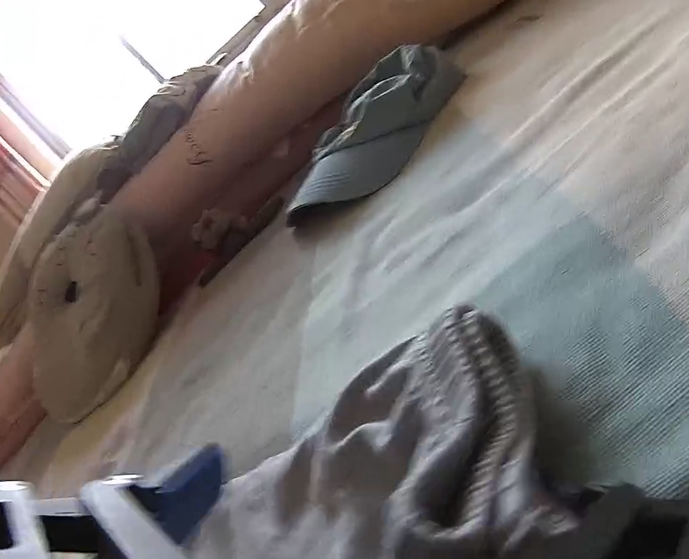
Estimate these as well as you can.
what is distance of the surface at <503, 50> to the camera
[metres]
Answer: I'd estimate 0.521 m.
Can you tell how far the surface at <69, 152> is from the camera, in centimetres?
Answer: Approximately 259.9 cm.
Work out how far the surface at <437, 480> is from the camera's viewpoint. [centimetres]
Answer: That's 11.4 cm.
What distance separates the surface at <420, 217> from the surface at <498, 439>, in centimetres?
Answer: About 24.4 cm.
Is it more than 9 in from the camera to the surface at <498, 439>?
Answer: no
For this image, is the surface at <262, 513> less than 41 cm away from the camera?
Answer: yes
